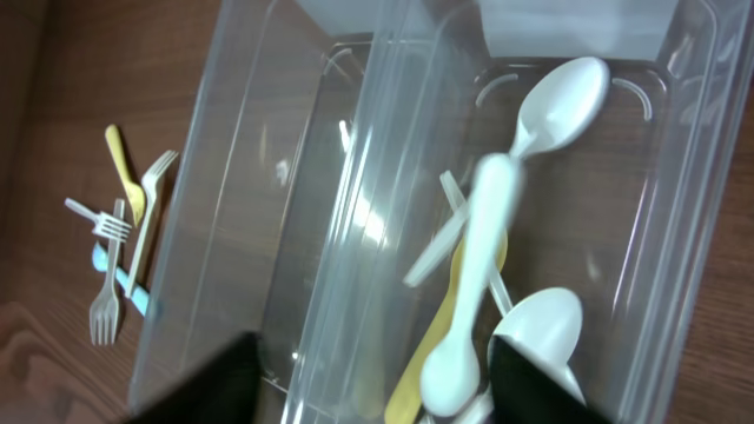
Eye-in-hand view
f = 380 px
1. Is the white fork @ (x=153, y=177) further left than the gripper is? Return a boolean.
True
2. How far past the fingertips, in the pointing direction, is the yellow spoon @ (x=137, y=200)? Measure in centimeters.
About 31.9cm along the axis.
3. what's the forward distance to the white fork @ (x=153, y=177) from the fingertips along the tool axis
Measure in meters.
About 0.308m.
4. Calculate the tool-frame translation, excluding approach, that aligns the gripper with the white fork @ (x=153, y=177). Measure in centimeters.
To center the white fork @ (x=153, y=177) on the tool axis, the gripper moves 23.5cm to the left and 6.4cm down.
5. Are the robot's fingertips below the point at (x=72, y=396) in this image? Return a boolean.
False.
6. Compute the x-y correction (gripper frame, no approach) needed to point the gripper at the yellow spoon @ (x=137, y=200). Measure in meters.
You'd move 0.268m to the left and 0.096m down.
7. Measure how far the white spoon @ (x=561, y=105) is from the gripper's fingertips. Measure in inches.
The white spoon @ (x=561, y=105) is 7.2in away.
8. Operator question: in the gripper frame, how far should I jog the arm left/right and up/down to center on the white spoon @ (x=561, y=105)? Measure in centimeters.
Move the gripper 10.4cm to the right and 3.7cm up.
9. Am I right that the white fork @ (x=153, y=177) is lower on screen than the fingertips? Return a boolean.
False.
